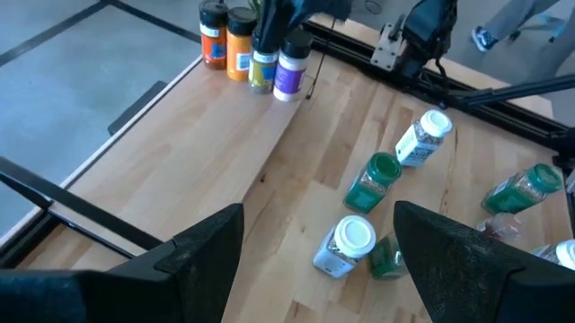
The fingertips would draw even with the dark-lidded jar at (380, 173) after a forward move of 254 mm.
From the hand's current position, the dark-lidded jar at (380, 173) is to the right.
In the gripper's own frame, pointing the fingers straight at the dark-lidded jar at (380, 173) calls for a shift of 107 mm to the right and 85 mm down.
